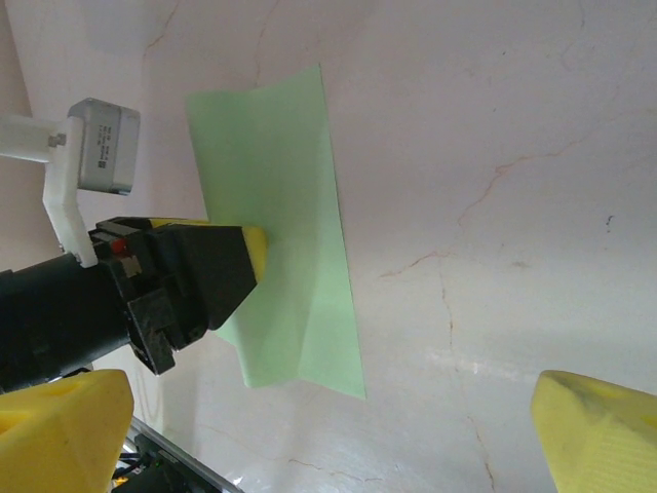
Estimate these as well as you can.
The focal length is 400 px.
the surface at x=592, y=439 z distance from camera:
2.9 in
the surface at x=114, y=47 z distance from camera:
15.0 in
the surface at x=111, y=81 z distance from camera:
15.8 in
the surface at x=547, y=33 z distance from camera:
5.7 in
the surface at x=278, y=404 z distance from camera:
12.2 in
